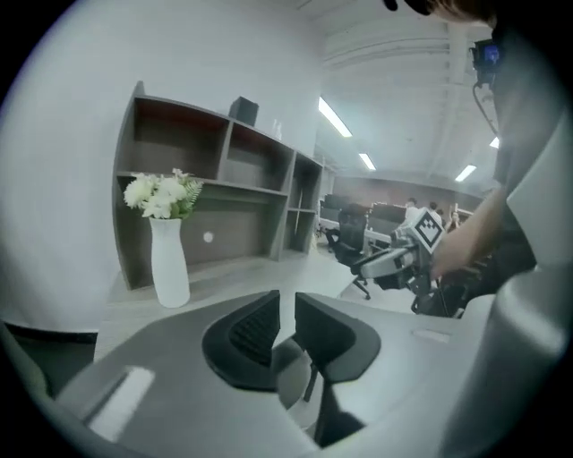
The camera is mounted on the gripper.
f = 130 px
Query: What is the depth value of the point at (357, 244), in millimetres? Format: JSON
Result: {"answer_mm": 1863}
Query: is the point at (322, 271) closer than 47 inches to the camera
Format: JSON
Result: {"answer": true}
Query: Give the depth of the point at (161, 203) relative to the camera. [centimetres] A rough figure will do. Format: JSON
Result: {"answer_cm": 22}
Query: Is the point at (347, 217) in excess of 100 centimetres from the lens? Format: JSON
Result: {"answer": true}
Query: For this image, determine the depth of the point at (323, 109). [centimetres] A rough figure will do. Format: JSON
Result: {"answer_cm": 164}
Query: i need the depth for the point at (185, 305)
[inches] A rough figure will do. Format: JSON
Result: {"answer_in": 12}
